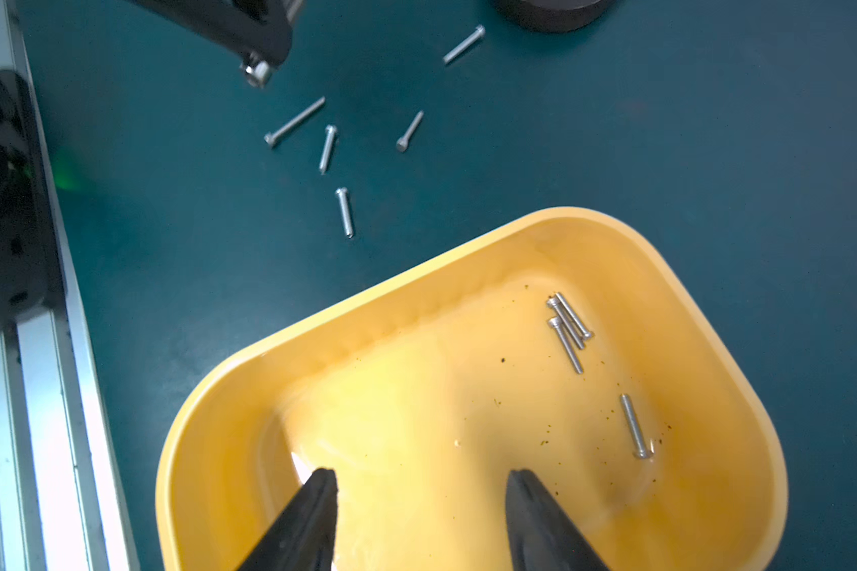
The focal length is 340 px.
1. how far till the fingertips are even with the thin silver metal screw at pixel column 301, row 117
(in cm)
24.6 cm.
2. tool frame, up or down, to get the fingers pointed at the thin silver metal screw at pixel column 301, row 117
Up.
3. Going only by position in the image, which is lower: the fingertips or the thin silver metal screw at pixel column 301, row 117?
The fingertips.
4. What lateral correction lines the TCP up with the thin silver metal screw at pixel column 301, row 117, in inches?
Left by 3.5 in.
